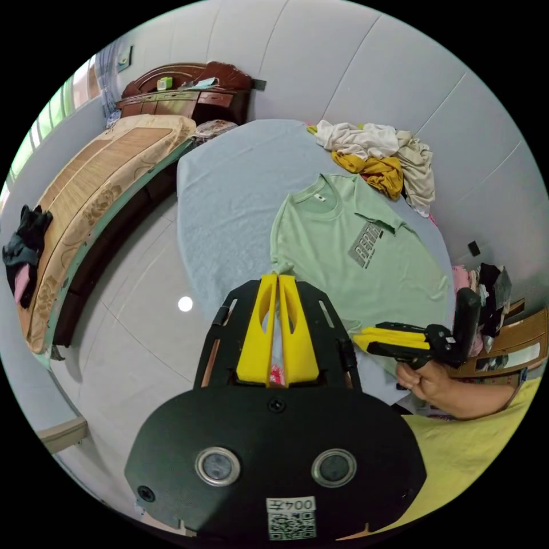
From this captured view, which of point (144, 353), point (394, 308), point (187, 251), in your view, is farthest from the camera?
point (144, 353)

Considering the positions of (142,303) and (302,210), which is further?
(142,303)

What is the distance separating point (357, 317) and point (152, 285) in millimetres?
1236

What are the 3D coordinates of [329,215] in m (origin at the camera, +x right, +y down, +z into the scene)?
(0.146, -0.172, 0.407)

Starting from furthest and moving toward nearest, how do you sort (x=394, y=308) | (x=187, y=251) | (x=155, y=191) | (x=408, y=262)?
(x=155, y=191) > (x=408, y=262) > (x=394, y=308) > (x=187, y=251)

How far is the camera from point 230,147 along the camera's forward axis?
0.423 m

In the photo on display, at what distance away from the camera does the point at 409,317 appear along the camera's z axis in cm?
37.6

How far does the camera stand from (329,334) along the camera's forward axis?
7.7 centimetres

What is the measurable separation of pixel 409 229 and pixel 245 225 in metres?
0.646

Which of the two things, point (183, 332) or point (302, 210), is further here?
point (183, 332)

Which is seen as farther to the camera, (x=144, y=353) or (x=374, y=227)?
(x=144, y=353)

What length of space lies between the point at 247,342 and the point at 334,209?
17.86 inches

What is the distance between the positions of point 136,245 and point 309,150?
1373 millimetres

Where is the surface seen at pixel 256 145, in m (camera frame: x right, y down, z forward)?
(-0.070, -0.471, 0.452)

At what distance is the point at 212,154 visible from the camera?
39.9cm

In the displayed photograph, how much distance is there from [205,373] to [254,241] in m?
0.299

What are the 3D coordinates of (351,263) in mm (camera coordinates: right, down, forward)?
(189, -39, 376)

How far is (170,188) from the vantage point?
113.4 cm

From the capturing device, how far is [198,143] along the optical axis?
2.902 ft

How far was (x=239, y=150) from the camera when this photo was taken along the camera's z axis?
425 mm

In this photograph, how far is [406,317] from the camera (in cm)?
37.3

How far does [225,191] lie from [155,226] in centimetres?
115.2

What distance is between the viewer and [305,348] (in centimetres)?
7.1
